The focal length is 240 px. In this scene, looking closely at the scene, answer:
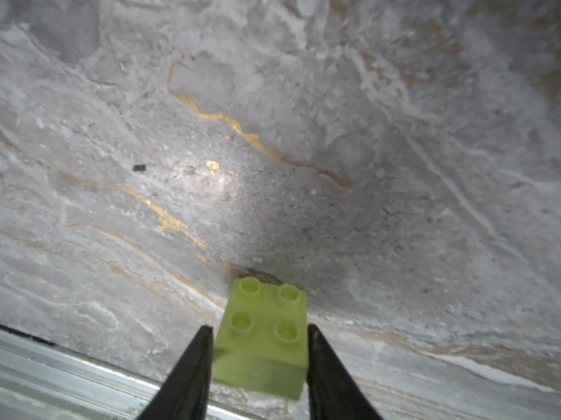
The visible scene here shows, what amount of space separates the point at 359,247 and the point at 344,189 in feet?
0.076

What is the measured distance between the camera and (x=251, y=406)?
145 millimetres

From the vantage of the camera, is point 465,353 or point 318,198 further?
point 465,353

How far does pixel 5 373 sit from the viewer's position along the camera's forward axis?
15.6cm

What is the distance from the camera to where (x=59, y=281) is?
11.5cm

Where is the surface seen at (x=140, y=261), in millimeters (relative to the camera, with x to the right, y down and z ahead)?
(-66, 22, 105)

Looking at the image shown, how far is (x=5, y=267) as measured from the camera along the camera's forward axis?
11.5cm

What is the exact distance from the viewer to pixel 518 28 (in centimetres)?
6.3

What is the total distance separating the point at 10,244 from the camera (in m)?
0.107

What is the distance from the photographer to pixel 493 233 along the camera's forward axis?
87 mm

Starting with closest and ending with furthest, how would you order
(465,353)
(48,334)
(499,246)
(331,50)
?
(331,50)
(499,246)
(465,353)
(48,334)

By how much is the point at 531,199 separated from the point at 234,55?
0.102 m

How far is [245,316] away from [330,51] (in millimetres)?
86

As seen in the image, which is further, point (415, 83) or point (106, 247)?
point (106, 247)

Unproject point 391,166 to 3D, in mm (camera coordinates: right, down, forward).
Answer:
(35, -13, 80)

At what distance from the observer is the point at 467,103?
7.1 centimetres

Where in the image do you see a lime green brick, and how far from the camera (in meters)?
(262, 338), 0.083 meters

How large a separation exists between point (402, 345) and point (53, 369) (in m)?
0.216
